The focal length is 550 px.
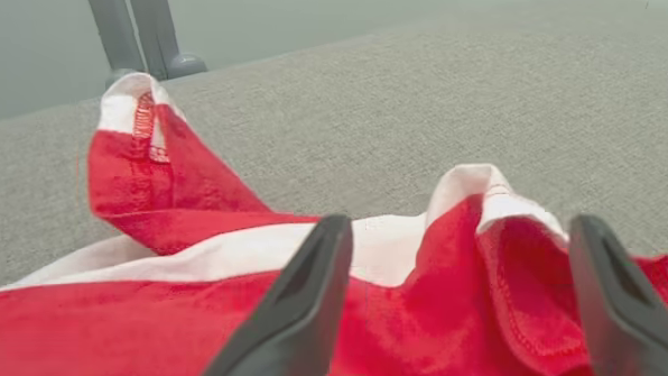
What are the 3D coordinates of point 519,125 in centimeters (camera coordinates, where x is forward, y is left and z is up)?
(31.0, -10.9, 3.8)

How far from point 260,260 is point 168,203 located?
36mm

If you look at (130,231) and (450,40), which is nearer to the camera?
(130,231)

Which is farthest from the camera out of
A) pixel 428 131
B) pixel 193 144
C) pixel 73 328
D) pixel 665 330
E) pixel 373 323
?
pixel 428 131

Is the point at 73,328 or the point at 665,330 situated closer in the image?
the point at 665,330

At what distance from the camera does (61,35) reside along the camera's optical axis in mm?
597

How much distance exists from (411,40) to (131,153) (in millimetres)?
284

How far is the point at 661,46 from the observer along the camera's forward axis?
41.0 centimetres

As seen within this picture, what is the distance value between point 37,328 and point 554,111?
28.4cm

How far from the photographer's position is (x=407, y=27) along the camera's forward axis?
449 millimetres

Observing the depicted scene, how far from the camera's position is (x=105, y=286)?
0.169 meters

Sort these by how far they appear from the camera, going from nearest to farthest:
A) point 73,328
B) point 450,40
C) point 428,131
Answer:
point 73,328 → point 428,131 → point 450,40

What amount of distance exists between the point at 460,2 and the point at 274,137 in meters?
0.584

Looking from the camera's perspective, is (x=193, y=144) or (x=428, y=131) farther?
(x=428, y=131)

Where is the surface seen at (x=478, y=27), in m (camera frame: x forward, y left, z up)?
(0.441, -0.119, 0.133)

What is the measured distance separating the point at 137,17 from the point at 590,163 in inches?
20.31

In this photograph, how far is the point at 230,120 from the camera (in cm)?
32.5

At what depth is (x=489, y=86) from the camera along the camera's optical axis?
35.0 centimetres

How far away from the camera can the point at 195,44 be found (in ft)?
2.202

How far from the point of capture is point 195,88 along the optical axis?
1.221 ft

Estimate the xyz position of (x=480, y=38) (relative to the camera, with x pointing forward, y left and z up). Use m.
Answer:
(0.424, -0.116, 0.119)

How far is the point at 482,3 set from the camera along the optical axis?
2.646 feet

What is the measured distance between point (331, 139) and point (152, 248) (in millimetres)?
138
